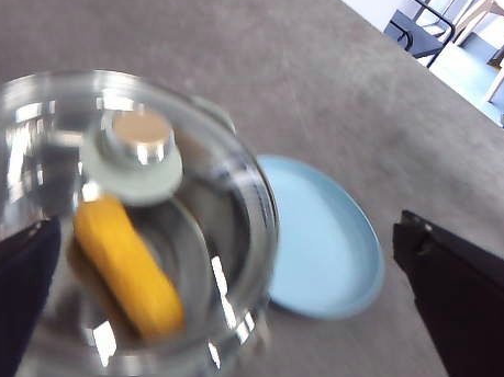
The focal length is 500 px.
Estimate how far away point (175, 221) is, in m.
0.467
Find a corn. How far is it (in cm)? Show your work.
Pixel: (108, 238)
Endpoints: (107, 281), (149, 254)
Size in pixels = sqrt((149 - 107)^2 + (281 - 254)^2) = 50 px
Real size ≈ 3.5 cm
Depth = focal length * real size / size in pixels = 500 * 3.5 / 50 = 35.0 cm
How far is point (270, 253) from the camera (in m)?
0.368
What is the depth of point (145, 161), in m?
0.322
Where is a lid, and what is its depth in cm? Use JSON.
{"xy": [52, 141], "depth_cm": 40.2}
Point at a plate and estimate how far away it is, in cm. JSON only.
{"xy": [329, 265], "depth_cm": 54.2}
